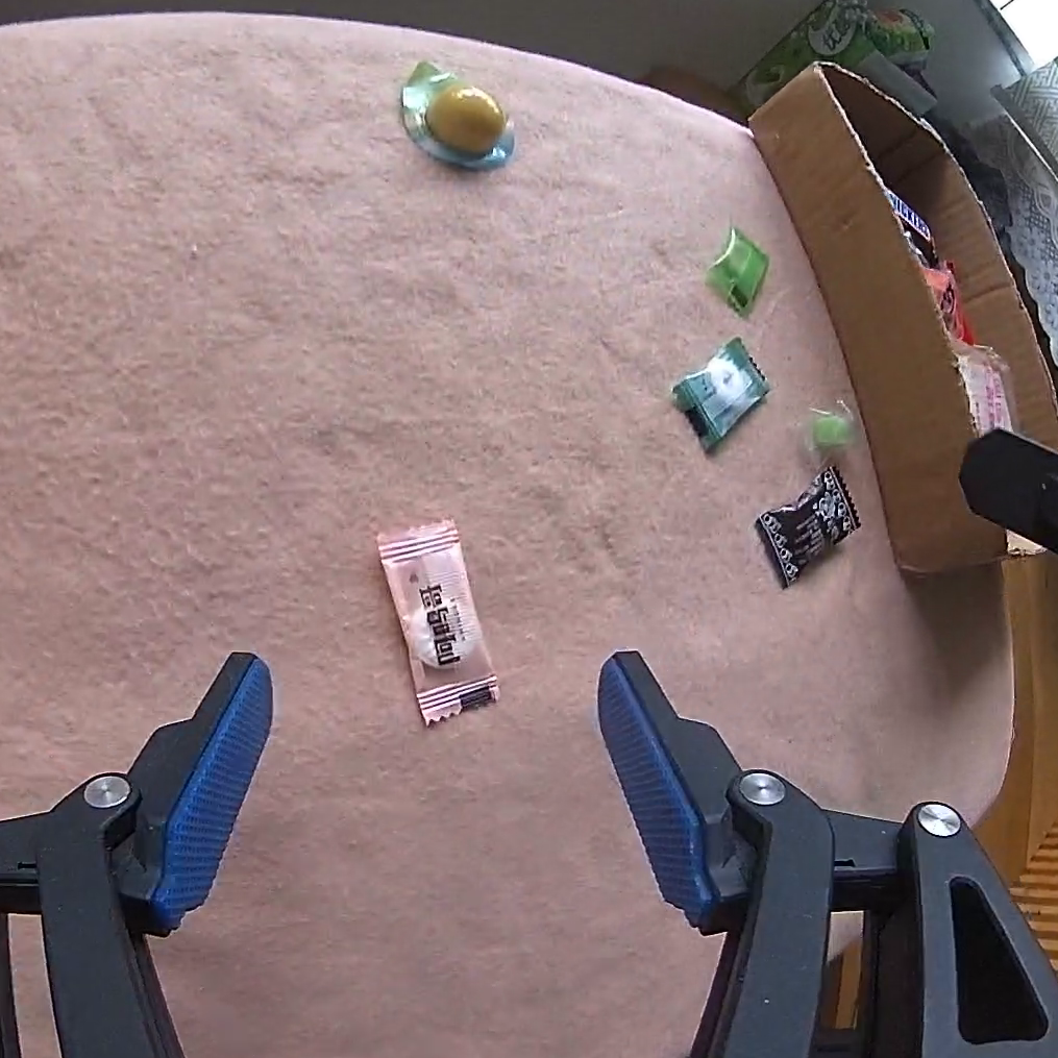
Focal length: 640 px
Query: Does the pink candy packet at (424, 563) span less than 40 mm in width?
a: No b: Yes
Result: b
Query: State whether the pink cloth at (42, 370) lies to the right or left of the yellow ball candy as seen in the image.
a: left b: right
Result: a
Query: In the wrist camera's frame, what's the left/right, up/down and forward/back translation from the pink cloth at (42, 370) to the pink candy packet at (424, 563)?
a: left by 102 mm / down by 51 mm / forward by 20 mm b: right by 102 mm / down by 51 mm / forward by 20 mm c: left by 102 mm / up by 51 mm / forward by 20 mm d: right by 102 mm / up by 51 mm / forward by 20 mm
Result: b
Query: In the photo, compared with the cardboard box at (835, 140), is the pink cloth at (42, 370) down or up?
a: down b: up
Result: a
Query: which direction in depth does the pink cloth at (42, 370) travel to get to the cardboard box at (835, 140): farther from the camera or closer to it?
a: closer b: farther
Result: b
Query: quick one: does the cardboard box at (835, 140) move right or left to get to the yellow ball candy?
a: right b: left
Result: b
